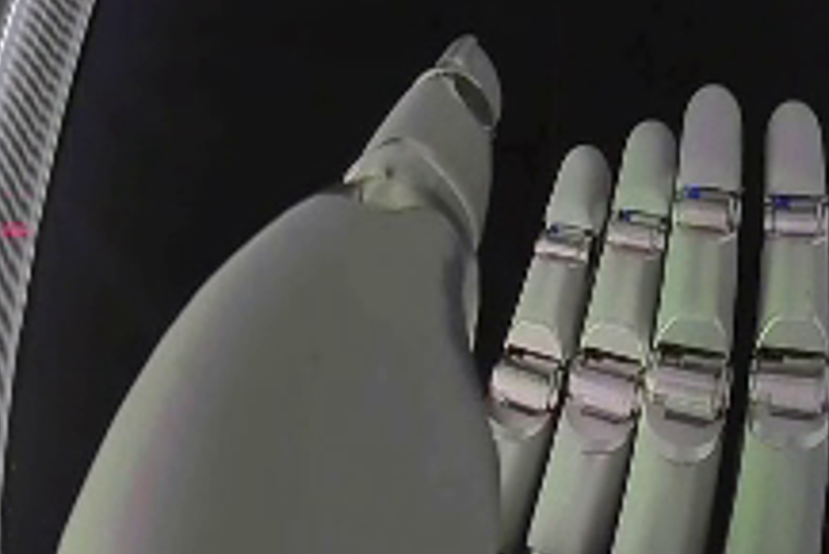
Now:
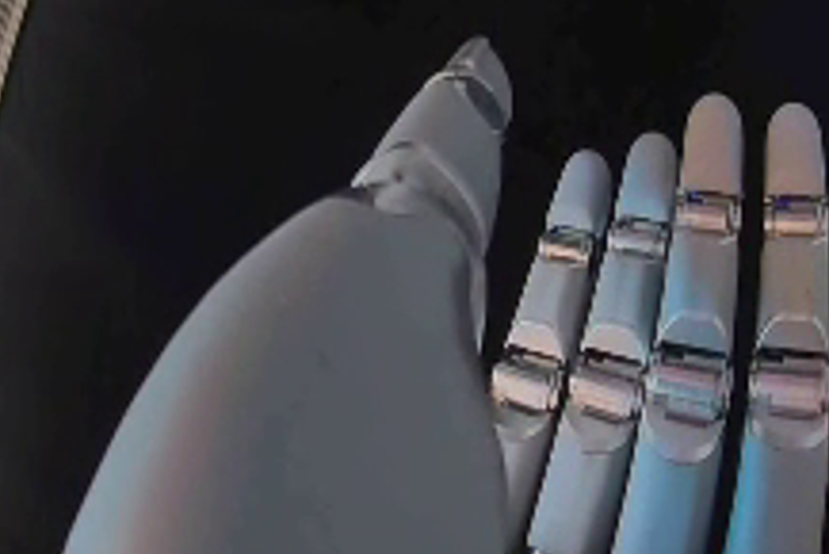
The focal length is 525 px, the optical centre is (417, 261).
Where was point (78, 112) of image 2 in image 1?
[132, 176]
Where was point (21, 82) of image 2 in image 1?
[73, 145]
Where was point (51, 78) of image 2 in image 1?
[103, 141]
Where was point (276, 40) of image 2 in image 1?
[330, 98]
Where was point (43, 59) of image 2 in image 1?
[95, 122]
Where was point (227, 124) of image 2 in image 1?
[284, 185]
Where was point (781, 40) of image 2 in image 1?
out of view
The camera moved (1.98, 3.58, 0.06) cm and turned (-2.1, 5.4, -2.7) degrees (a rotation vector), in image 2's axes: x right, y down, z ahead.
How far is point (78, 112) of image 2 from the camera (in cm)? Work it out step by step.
Same point in image 1: (132, 176)
Lens distortion: too large to triangulate
Estimated depth ≈ 89.6 cm
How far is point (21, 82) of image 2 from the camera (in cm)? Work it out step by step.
Same point in image 1: (73, 145)
Lens distortion: too large to triangulate
Estimated depth ≈ 99.0 cm
